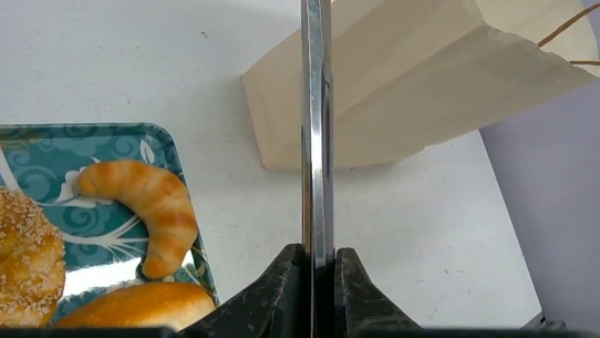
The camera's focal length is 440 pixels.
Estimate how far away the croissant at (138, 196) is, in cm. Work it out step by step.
Physical size ~ 10.4 cm
Endpoints: (110, 161), (184, 255)
Apparent size = sqrt((184 - 110)**2 + (255 - 161)**2) = 120 px
Distance = focal length * physical size / apparent size = 440 * 10.4 / 120 = 38.1 cm
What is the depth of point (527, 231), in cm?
92.0
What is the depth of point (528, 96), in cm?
48.5
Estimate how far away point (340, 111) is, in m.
0.41
